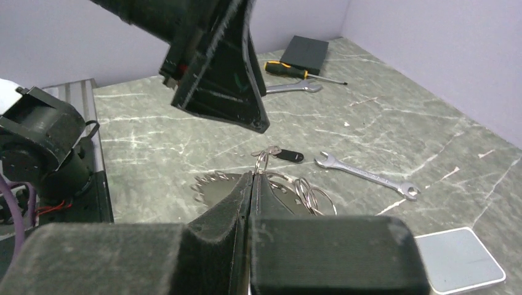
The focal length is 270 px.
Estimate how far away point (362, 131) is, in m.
0.521
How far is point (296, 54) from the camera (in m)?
0.674
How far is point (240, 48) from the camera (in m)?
0.184
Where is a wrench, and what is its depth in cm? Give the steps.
Pixel: (405, 187)
Opposite edges: (325, 159), (411, 192)
Apparent size = √((411 - 325)² + (192 - 159)²) = 92 px
True size ≈ 14.4 cm
Distance from the camera = focal length · true size / apparent size = 270 · 14.4 / 92 = 42.3 cm
